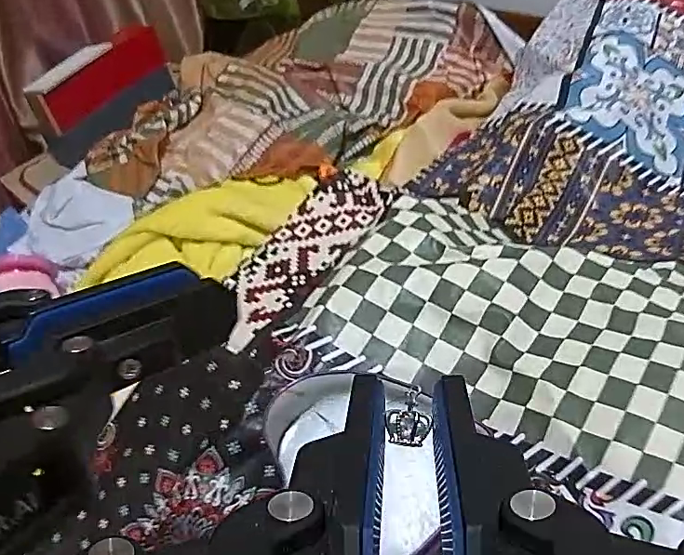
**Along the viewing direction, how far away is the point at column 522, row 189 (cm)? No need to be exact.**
The depth is 43 centimetres.

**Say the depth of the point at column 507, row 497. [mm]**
That's 78 millimetres.

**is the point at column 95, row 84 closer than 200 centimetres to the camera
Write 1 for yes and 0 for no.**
1

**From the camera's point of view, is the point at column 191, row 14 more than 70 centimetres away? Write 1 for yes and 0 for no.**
1

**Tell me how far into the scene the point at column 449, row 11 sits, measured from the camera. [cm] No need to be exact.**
About 90 centimetres.

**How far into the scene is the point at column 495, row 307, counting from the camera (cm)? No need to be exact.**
About 28 centimetres from the camera.

